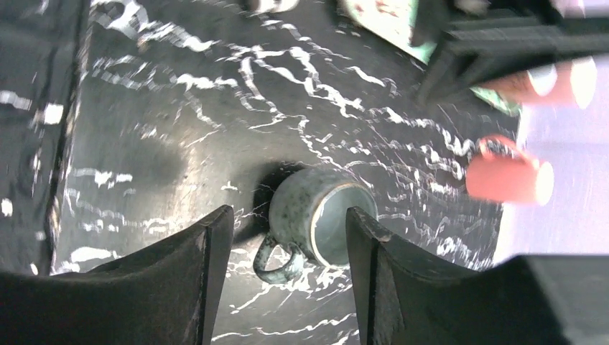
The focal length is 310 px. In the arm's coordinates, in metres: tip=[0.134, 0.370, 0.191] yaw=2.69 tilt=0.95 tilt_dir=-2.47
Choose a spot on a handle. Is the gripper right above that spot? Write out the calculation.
Handle: at (280, 276)
Spot straight below the gripper: (199, 186)
Offset right in the picture ≈ 0.056 m
Offset up in the picture ≈ -0.082 m
Picture right, in the arm's axes = (cos(yaw), sin(yaw)) = (cos(2.69), sin(2.69)) = (-0.900, 0.436)
Picture up, in the arm's axes = (-sin(yaw), cos(yaw)) = (-0.436, -0.900)
Move = offset right × picture right + offset up × picture up = 0.056 × (-0.900, 0.436) + (-0.082) × (-0.436, -0.900) = (-0.015, 0.098) m
Goal = tip + move = (0.134, 0.370) + (-0.015, 0.098) = (0.119, 0.468) m
Length of the move = √((-0.015)² + 0.098²) = 0.099 m
Lined up (within 0.02 m)? 0.099 ≥ 0.02, so no
